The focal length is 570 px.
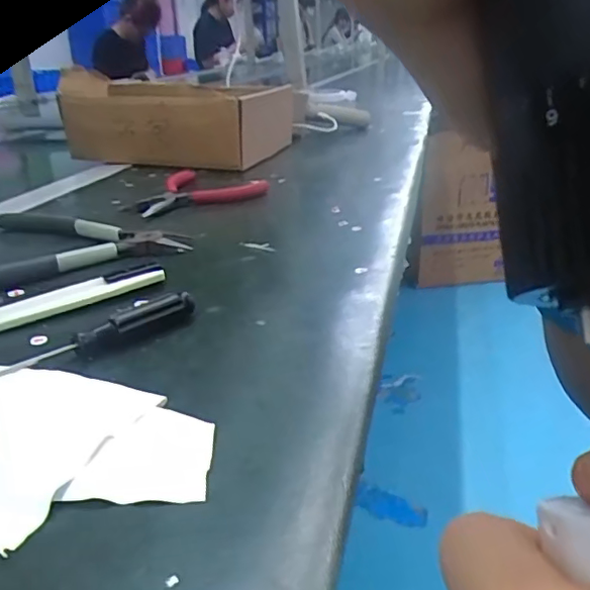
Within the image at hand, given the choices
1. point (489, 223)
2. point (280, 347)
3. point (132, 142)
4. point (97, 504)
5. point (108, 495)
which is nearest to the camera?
point (97, 504)

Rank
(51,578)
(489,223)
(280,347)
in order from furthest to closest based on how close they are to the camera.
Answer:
(489,223) > (280,347) > (51,578)

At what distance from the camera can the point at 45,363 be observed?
0.235 m

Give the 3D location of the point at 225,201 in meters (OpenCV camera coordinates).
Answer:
(-0.057, -0.077, 0.468)

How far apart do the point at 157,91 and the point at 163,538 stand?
0.496m

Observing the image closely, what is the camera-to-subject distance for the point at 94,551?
154 millimetres

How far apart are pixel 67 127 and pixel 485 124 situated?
584 mm

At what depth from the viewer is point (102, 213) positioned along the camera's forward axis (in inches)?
17.75

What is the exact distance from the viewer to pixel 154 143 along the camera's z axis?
0.592 meters

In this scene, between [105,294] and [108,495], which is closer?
[108,495]

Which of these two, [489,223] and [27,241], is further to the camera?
[489,223]

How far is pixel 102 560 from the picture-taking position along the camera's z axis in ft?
0.497

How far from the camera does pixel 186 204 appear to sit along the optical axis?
18.20 inches

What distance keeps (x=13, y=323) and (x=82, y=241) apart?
0.420ft

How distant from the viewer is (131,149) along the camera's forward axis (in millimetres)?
607

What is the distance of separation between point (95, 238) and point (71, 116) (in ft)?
0.913

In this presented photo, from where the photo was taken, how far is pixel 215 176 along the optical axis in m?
0.556

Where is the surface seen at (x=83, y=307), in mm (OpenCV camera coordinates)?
(-107, 6, 288)

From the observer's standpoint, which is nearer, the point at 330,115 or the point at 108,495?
the point at 108,495

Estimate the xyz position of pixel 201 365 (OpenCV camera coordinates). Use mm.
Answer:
(-39, 29, 239)

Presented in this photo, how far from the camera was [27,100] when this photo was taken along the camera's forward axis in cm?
136.6

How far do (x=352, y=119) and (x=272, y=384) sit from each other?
0.649 meters

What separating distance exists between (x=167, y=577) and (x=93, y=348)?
0.405 feet
